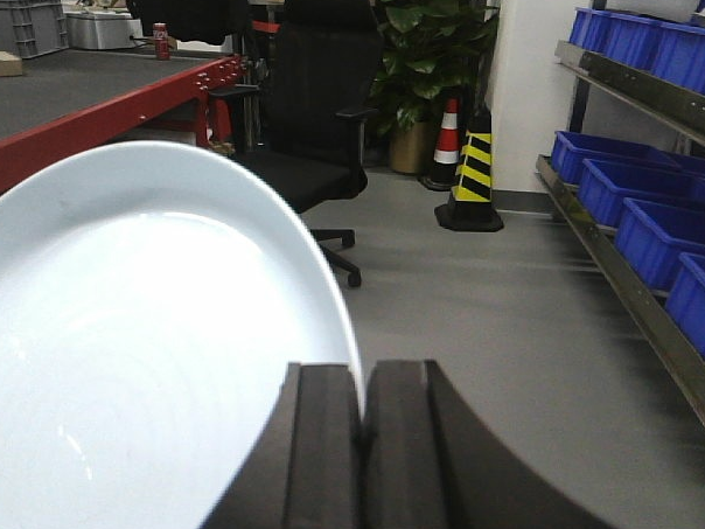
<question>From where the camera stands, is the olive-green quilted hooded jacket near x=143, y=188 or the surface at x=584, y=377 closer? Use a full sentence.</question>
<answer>I don't see the olive-green quilted hooded jacket anywhere in the frame.</answer>
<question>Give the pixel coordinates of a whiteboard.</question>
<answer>I don't see any whiteboard in this image.</answer>
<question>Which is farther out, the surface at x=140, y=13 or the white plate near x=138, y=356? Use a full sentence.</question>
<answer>Of the surface at x=140, y=13 and the white plate near x=138, y=356, the one farther from the camera is the surface at x=140, y=13.</answer>
